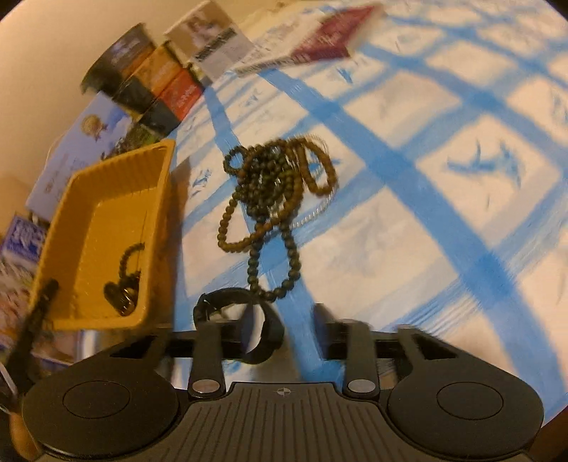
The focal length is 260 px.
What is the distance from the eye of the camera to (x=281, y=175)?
23.5cm

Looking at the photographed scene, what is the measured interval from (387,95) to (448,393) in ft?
0.842

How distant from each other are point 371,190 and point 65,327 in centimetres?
32.7

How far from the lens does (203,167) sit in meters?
0.340

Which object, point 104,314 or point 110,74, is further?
point 110,74

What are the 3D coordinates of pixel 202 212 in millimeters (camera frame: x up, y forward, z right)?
(38, 293, -93)

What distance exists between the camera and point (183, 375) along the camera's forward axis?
0.203 m

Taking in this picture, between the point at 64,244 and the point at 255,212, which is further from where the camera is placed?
the point at 64,244

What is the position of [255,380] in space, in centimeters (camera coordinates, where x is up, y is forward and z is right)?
(-9.4, 16.9, -2.0)

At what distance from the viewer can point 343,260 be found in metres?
0.174

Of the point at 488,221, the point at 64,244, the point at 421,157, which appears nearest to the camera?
the point at 488,221

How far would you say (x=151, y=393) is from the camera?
50mm

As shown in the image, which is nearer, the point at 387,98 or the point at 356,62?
the point at 387,98

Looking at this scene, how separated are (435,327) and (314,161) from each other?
17.0 cm

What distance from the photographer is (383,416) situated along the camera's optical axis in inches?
1.82

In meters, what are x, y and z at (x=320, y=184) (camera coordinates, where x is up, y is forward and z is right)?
(0.051, 0.214, 0.031)

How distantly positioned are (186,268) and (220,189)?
3.82 inches

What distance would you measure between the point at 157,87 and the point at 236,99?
0.740 ft

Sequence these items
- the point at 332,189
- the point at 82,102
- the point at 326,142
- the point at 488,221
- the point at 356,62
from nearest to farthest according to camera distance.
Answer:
the point at 488,221
the point at 332,189
the point at 326,142
the point at 356,62
the point at 82,102

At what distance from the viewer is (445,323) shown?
122 millimetres

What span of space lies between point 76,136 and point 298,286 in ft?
1.617

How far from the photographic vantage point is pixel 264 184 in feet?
0.783

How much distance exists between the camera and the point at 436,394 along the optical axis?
0.048 meters
